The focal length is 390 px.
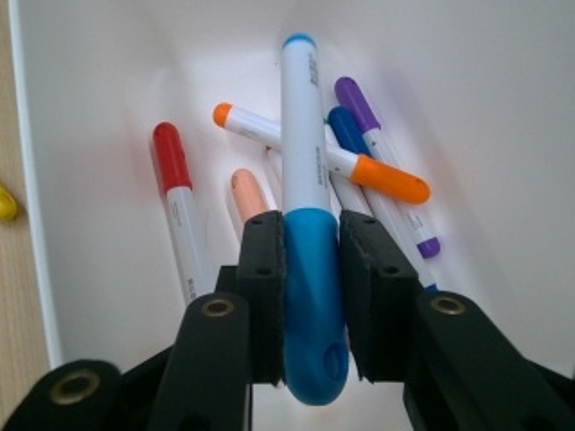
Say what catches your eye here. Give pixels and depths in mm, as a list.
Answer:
- orange cap (387, 180): 240 mm
- purple cap (360, 103): 263 mm
- light blue cap (306, 261): 91 mm
- dark blue cap (347, 126): 256 mm
- red cap (171, 157): 234 mm

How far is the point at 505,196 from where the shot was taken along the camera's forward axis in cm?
19.4

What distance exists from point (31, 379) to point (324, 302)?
0.194 metres

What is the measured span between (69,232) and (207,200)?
14.7 cm

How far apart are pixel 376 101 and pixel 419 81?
1.69 inches

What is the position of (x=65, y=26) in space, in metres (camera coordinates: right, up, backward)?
(-0.081, 0.070, -0.140)

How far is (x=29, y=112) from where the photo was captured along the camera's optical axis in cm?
9.1

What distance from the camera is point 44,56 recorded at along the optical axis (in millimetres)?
110

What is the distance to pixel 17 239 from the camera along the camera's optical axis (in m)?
0.223

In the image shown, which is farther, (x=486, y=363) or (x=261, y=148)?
(x=261, y=148)

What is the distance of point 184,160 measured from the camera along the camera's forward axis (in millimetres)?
238

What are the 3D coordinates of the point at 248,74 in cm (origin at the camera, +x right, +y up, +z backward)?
(-2.8, 10.1, -27.7)

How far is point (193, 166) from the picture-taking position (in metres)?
0.249

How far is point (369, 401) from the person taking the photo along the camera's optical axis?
21.7 centimetres

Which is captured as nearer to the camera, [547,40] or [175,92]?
[547,40]

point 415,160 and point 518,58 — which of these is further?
point 415,160

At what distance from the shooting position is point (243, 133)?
0.800 feet

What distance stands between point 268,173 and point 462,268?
13.2 cm
